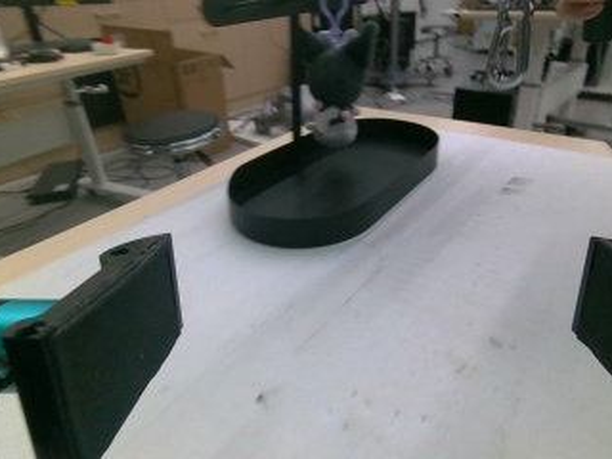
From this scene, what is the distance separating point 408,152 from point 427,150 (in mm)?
27

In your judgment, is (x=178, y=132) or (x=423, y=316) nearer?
(x=423, y=316)

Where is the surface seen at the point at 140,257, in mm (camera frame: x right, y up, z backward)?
(-32, -5, -82)

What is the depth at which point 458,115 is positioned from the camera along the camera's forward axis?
2101 millimetres

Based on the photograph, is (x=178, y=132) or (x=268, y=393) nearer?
(x=268, y=393)

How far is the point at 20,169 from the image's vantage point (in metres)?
2.215

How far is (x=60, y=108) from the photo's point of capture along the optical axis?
5.854 feet

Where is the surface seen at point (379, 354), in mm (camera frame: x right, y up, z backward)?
(45, -77, -252)

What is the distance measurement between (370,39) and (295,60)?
0.080 meters

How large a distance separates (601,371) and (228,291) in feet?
0.814

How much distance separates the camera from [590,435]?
196 mm

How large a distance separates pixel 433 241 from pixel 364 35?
0.718 feet

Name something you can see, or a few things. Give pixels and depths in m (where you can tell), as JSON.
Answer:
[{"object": "small dark plush keychain toy", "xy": [335, 81], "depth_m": 0.431}, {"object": "black oval metal tray", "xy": [335, 188], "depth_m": 0.455}, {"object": "silver chain", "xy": [507, 44]}]

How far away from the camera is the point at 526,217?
14.86 inches

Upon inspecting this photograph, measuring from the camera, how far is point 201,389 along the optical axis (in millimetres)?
242

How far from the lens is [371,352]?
0.254 m

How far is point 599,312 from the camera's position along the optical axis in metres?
0.084

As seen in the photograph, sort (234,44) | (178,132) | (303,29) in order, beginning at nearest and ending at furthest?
(303,29), (178,132), (234,44)
